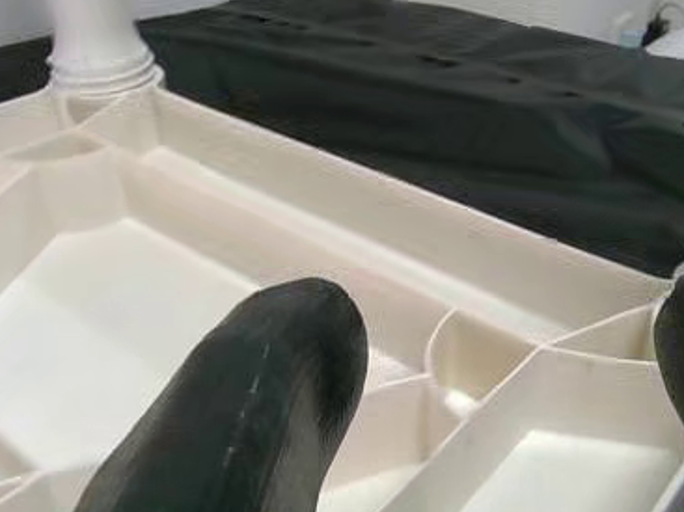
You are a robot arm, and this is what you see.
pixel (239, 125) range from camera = 33.4 centimeters
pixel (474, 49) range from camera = 52.6 centimeters
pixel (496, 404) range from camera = 20.6 centimeters
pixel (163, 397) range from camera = 7.3 centimeters
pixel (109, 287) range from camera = 30.5 centimeters
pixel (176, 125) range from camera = 36.4 centimeters
